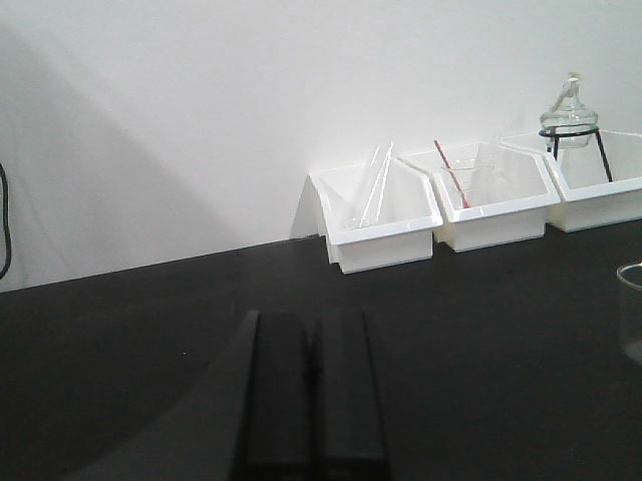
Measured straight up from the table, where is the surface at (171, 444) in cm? approx. 22.8 cm
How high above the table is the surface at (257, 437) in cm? approx. 22.3 cm
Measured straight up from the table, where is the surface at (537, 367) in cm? approx. 0.0 cm
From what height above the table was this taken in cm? approx. 27.5 cm
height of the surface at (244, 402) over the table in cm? approx. 22.6 cm
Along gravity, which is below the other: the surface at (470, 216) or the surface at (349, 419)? the surface at (470, 216)
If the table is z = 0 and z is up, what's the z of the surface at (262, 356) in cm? approx. 22.4 cm
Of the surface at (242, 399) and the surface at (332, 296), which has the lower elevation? the surface at (332, 296)
